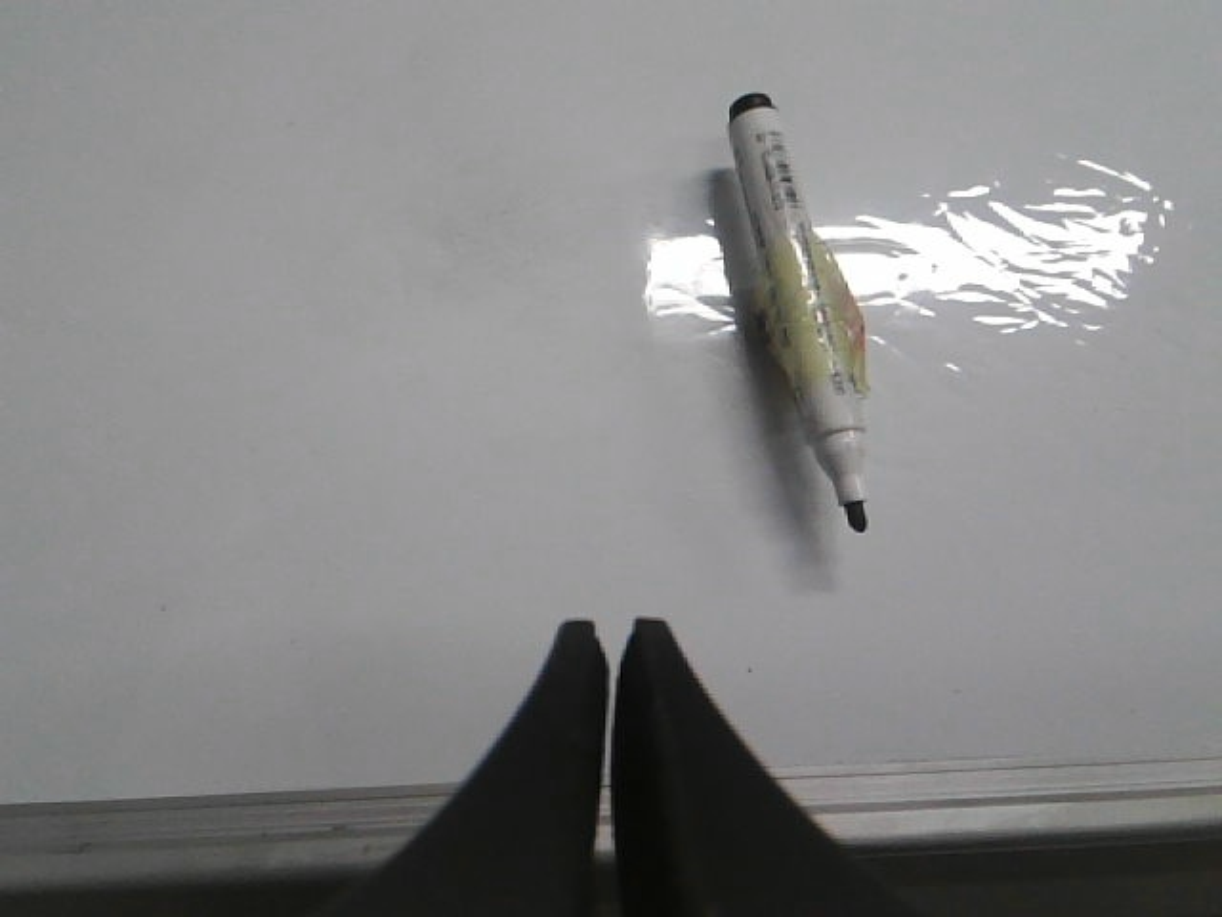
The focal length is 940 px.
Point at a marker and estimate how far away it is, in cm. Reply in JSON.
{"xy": [808, 314], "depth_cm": 24.9}
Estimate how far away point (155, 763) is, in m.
0.234
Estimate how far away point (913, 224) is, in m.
0.289
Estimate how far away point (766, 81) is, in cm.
30.3
